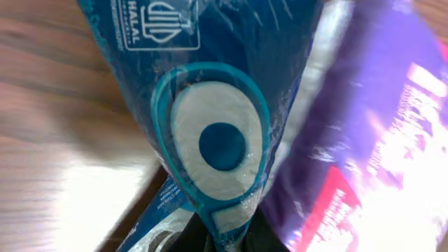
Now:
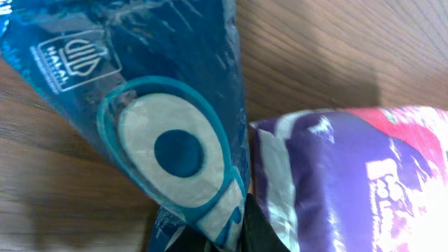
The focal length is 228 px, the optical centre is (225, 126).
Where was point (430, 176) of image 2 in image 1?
out of view
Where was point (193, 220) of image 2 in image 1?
on the gripper
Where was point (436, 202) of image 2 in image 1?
out of view
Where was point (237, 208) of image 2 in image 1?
moved
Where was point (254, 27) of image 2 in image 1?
out of view
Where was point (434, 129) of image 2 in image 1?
out of view
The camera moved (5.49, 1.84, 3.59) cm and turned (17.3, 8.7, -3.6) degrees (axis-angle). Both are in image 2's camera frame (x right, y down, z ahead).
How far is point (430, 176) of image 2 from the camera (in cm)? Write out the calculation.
In image 1: out of view, so can't triangulate
Depth ~ 10.5 cm
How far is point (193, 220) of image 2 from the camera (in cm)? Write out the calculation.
In image 1: it moves with the camera, so can't triangulate
Depth ~ 6.2 cm
